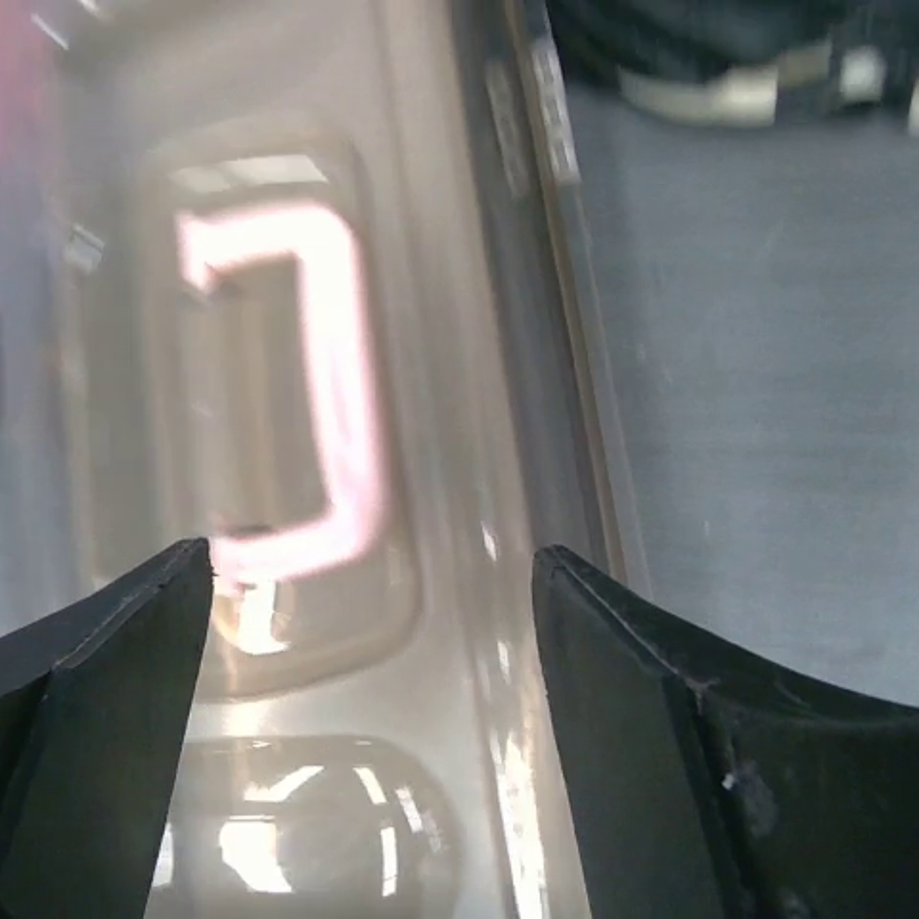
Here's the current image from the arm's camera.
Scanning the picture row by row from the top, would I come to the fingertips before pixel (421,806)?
Yes
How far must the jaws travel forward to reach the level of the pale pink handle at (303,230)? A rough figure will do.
Around 13 cm
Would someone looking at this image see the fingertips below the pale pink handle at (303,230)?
Yes
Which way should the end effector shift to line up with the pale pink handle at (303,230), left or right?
Left
